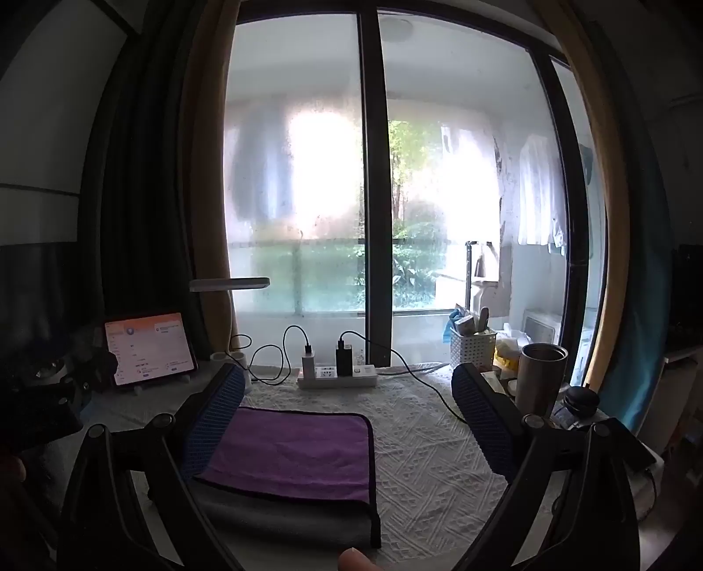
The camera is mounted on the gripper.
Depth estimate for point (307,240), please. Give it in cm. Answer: 78.3
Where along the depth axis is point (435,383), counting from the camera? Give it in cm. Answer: 60.0
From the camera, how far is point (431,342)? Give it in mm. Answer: 843
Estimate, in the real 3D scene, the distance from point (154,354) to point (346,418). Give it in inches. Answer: 19.4
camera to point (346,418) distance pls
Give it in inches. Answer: 18.6
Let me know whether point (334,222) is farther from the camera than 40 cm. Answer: Yes
